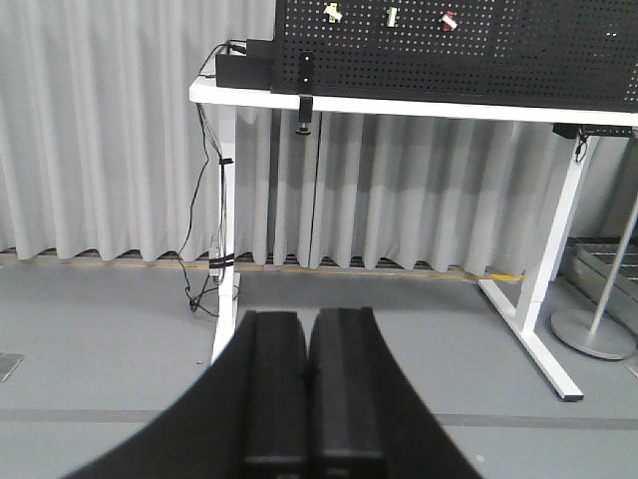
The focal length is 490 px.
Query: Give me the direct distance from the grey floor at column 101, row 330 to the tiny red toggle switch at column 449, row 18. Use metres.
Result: roughly 1.38 metres
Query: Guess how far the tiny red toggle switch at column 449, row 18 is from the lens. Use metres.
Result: 1.06 metres.
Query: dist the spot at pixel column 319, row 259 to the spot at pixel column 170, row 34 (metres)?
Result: About 1.03 metres apart.
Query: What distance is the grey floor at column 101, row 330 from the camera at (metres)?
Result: Approximately 1.61 metres.
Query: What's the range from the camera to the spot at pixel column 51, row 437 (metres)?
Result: Depth: 1.22 metres.
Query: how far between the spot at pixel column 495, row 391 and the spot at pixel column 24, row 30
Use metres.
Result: They're about 1.94 metres apart.
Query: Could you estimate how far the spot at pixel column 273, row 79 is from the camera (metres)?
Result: I'd estimate 1.10 metres.
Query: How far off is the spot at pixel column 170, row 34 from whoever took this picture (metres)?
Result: Estimated at 1.70 metres.
